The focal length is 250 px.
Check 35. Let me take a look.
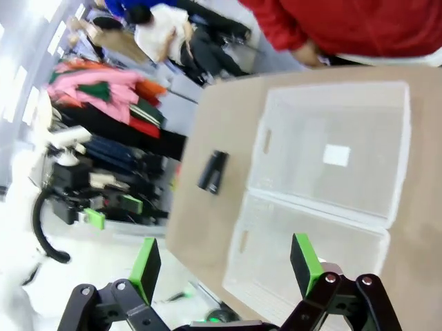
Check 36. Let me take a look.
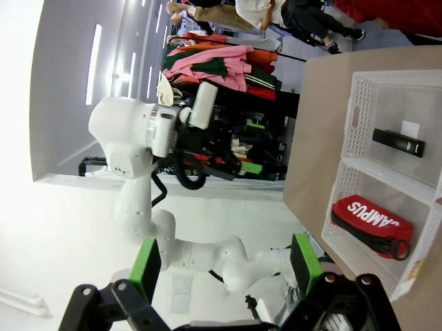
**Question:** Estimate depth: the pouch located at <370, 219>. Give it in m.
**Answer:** ~0.47 m

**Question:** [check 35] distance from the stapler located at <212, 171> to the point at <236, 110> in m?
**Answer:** ~0.19 m

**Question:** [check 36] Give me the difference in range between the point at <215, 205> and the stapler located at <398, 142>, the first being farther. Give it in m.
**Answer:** ~1.58 m

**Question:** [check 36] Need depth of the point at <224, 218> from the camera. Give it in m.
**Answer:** ~2.03 m

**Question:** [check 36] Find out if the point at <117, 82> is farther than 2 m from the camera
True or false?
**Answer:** true

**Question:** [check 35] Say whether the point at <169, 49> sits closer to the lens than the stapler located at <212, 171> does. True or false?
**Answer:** false

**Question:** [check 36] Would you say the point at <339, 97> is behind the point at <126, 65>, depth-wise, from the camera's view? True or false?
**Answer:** false

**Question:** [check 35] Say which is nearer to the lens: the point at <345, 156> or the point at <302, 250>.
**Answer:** the point at <302, 250>

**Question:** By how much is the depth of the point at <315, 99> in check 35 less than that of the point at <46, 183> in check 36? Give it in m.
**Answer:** 1.19 m

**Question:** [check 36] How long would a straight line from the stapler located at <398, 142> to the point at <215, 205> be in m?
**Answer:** ~1.66 m

